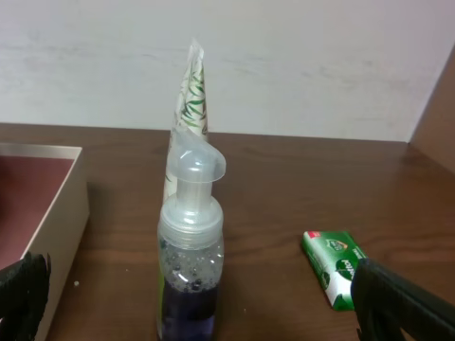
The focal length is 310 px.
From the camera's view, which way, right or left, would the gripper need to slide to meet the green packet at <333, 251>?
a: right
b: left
a
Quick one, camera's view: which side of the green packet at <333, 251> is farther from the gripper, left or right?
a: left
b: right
b
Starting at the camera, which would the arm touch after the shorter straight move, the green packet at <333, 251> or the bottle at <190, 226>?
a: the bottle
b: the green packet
a
